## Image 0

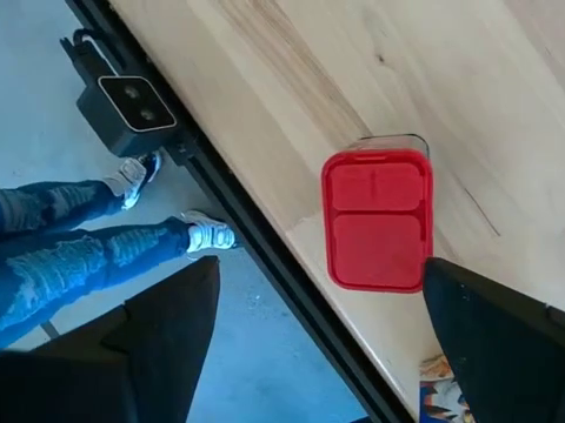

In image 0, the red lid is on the right.
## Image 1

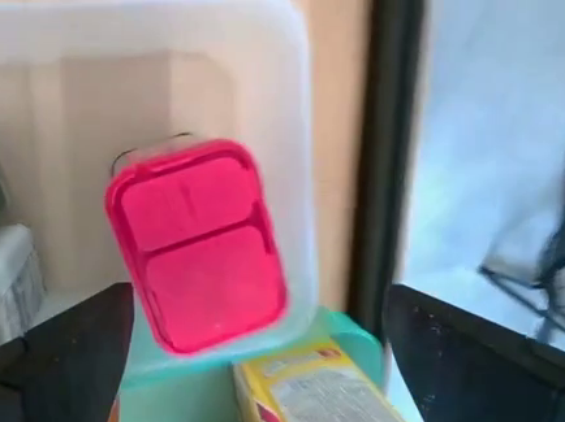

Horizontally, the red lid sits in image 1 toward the left.
